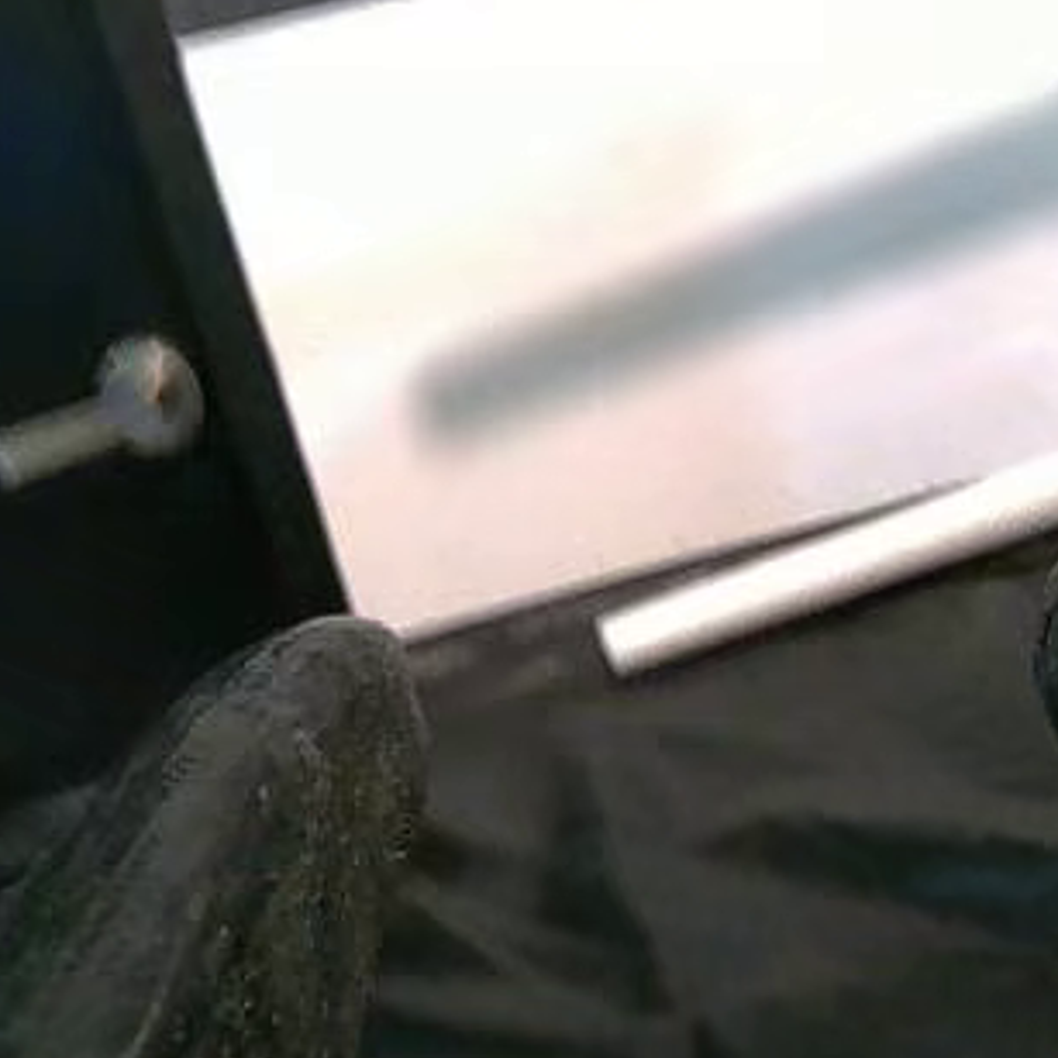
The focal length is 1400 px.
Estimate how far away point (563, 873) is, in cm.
48.4
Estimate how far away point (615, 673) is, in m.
0.635
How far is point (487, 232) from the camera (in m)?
0.732
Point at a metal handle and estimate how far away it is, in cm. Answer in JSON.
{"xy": [94, 415], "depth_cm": 79.9}
